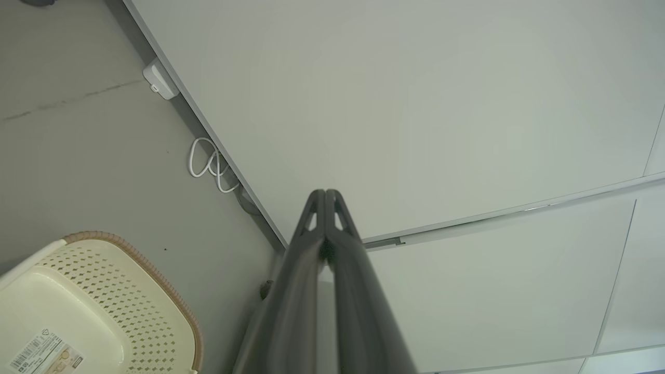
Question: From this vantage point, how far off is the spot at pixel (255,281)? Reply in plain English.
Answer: Depth: 33.3 in.

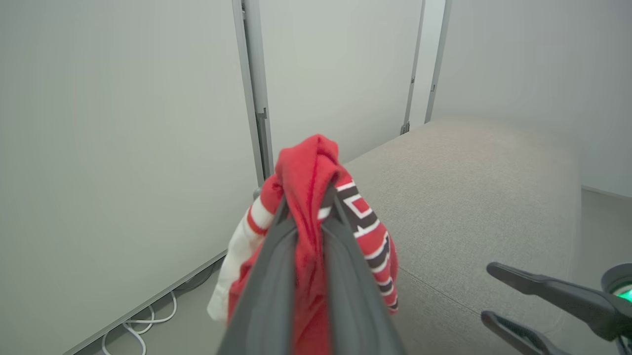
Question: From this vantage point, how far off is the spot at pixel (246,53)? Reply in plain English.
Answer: Depth: 25.4 in.

